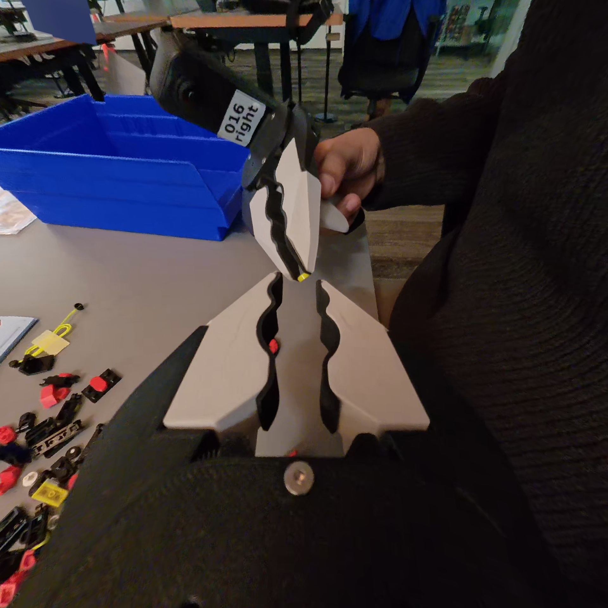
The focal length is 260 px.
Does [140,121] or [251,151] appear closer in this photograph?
[251,151]

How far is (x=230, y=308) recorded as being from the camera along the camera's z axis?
0.349 ft

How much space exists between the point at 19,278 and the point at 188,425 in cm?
37.9

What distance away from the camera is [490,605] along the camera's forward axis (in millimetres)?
37

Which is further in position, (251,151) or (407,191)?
(407,191)

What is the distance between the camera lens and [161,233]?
0.335 meters

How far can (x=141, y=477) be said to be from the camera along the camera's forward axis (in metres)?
0.054

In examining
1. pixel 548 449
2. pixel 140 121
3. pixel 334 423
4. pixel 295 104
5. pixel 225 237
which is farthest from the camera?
pixel 140 121

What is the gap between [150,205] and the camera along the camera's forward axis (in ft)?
0.970

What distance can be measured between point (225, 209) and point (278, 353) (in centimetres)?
17.8

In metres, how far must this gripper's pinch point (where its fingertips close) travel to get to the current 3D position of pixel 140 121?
0.464

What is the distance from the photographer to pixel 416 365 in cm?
8.0

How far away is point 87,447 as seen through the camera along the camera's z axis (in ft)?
0.588

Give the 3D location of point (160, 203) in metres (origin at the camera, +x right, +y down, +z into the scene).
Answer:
(-0.164, -0.114, 0.290)

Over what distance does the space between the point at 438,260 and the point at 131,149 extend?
1.732 feet

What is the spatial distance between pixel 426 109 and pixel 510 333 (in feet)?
0.816

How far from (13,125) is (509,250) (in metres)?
0.552

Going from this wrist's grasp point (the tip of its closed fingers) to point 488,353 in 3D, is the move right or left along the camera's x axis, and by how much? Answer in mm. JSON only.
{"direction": "right", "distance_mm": 110}

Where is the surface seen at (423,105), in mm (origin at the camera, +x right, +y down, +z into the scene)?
(126, -209, 269)

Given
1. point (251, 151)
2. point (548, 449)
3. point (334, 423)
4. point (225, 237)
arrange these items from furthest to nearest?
point (225, 237), point (251, 151), point (548, 449), point (334, 423)

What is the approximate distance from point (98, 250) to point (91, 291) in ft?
0.245

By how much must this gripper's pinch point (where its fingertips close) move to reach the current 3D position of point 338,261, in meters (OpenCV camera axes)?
(0.040, -0.036, 0.150)

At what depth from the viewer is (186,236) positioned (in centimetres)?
33.0

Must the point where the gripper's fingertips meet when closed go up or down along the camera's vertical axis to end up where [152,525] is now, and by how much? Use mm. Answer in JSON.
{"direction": "down", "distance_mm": 52}

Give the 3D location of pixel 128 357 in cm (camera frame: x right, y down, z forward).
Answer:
(-15.7, 4.7, 22.8)

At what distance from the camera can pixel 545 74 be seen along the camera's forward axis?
6.24 inches

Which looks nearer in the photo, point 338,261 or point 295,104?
point 295,104
